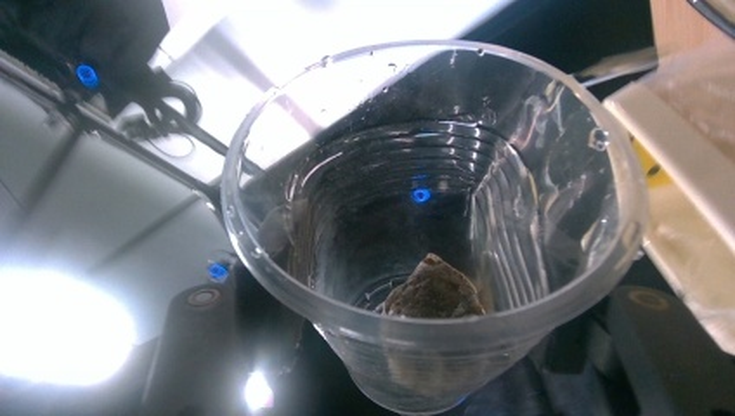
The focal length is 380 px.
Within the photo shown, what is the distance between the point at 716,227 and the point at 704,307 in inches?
5.59

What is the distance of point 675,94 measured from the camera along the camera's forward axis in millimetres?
172

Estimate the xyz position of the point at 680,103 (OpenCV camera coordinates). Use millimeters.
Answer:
(141, -47, 168)

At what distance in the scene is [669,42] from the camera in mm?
440

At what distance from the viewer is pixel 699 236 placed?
258 millimetres

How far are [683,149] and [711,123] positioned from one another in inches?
0.60

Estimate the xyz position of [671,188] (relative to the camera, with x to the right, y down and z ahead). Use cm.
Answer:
(21.2, -1.4, 25.9)

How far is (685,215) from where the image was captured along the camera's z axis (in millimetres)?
264

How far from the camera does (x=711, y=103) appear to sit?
161mm

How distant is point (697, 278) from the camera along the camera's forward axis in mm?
249

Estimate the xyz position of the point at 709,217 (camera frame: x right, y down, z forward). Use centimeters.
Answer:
(13.1, 0.4, 14.2)

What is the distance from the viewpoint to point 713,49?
0.575ft

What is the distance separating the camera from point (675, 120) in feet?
0.541

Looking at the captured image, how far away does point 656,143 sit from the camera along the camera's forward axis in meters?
0.165
